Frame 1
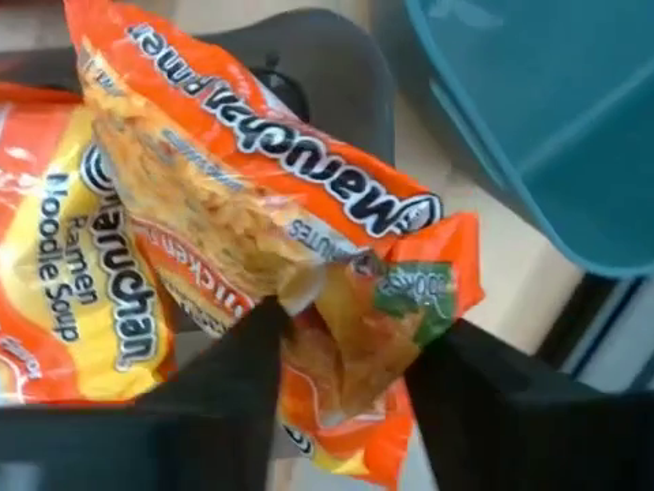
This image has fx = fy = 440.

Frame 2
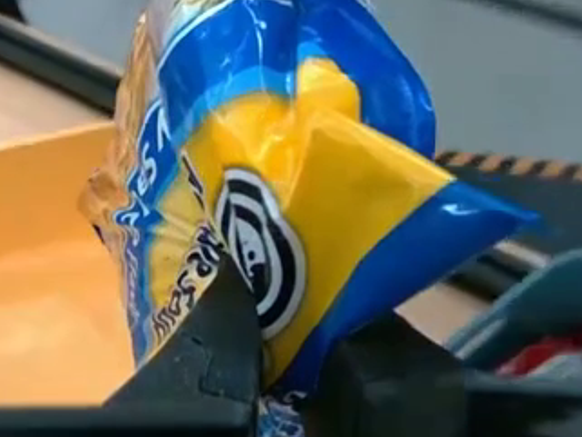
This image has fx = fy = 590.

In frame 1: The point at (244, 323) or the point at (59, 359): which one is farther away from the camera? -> the point at (59, 359)
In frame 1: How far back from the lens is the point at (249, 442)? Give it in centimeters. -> approximately 6.6cm
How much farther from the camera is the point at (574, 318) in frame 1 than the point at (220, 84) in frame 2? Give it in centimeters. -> 15.2cm
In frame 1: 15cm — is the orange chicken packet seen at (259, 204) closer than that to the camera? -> yes
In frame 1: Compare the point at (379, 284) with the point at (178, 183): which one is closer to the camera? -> the point at (379, 284)
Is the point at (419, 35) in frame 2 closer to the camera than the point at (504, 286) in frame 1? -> no
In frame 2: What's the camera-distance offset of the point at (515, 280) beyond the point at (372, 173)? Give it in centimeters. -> approximately 21.4cm
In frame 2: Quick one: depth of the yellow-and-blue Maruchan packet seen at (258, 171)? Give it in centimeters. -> approximately 8.8cm
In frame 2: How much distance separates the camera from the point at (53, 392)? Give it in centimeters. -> approximately 26.9cm
